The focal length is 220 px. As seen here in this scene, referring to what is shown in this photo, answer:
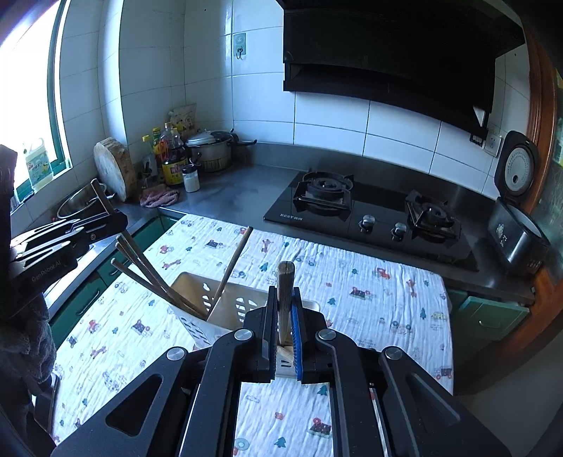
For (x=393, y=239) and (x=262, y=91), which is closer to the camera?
(x=393, y=239)

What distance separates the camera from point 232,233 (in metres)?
0.59

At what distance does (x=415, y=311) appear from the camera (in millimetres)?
387

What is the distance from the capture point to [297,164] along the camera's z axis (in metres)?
1.00

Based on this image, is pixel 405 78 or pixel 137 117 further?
pixel 137 117

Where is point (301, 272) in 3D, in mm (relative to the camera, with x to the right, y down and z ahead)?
(46, 75, 483)

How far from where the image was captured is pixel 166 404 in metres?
0.04

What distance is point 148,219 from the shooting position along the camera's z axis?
732mm

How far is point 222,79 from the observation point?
858 millimetres

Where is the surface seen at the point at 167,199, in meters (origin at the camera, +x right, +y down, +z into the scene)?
(-0.440, -0.155, 0.752)

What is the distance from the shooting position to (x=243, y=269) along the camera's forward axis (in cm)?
48.9

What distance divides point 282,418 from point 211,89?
1.31 meters

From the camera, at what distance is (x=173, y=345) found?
33.0cm

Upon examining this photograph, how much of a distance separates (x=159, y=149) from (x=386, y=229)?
3.312ft

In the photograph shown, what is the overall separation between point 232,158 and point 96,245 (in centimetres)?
80.0

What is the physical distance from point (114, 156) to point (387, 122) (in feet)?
3.66

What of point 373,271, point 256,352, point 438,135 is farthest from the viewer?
point 438,135
